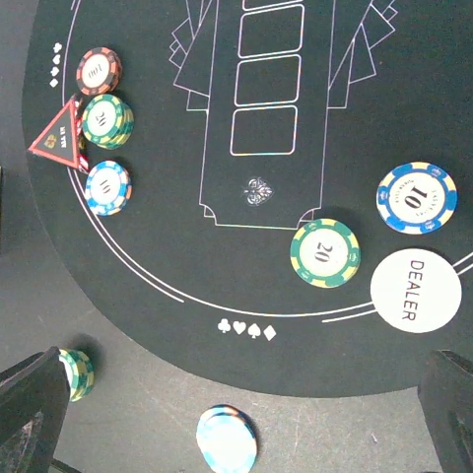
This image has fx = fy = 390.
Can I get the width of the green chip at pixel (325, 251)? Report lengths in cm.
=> roughly 4.0 centimetres
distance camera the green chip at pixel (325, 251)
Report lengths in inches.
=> roughly 8.8 inches
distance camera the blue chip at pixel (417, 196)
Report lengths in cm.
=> roughly 21.1 centimetres
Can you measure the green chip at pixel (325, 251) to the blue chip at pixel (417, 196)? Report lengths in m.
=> roughly 0.058 metres
